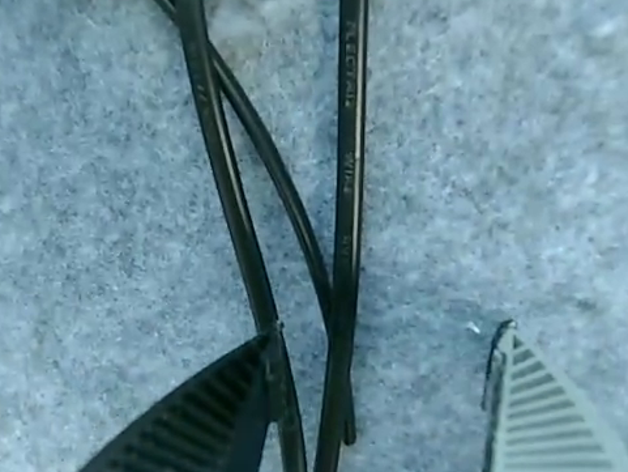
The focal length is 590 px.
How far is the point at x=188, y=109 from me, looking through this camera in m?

0.153 m

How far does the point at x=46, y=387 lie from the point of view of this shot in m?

0.193 m

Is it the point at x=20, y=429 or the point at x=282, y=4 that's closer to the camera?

The point at x=282, y=4

